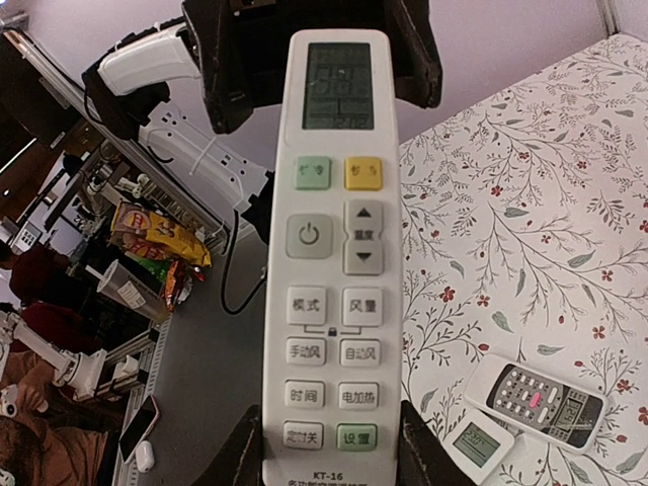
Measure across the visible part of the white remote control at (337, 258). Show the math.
Actual size ≈ 3.4 cm
Edges: (269, 256), (401, 260)
Apparent size = √((401 - 269)² + (260 - 256)²) = 132 px
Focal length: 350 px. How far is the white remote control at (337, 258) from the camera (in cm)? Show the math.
Distance = focal length · actual size / apparent size = 350 · 3.4 / 132 = 9.0 cm
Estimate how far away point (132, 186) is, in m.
1.15
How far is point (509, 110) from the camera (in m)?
0.50
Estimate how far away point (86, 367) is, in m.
0.78
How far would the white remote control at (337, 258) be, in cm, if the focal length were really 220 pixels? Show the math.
Distance = focal length · actual size / apparent size = 220 · 3.4 / 132 = 5.7 cm
